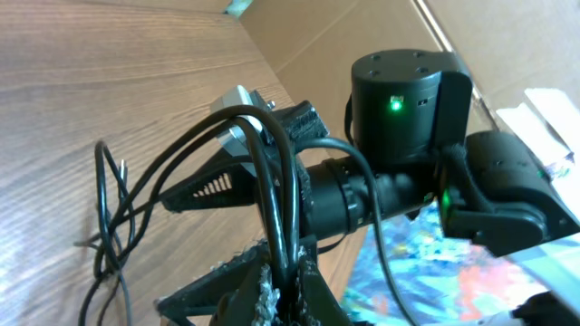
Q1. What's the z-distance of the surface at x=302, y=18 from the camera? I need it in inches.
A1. 33.4 in

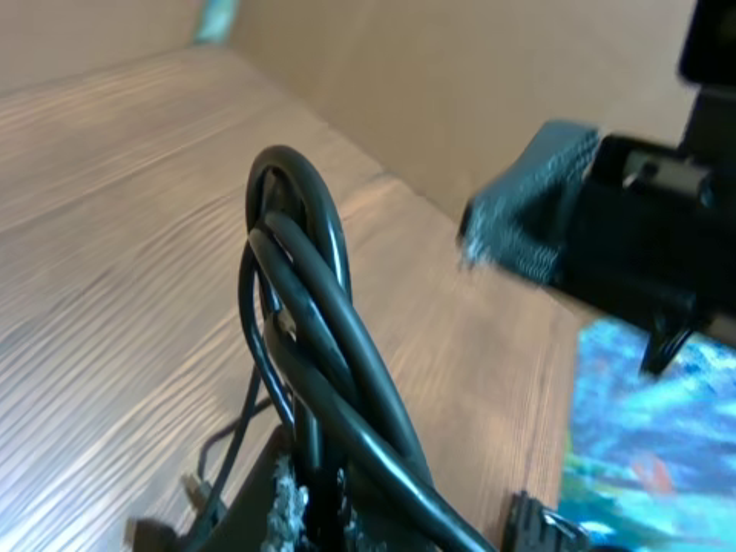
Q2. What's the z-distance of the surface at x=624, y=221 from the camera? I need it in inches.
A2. 7.6 in

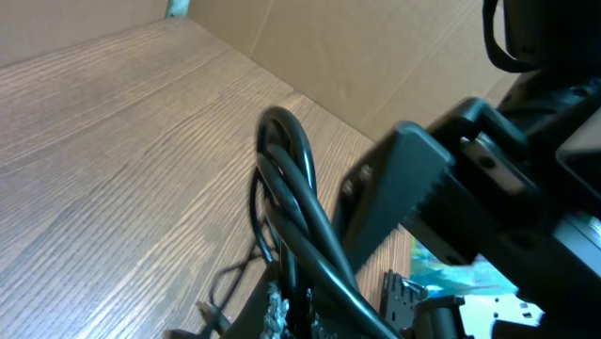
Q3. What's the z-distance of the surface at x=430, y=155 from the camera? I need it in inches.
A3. 3.7 in

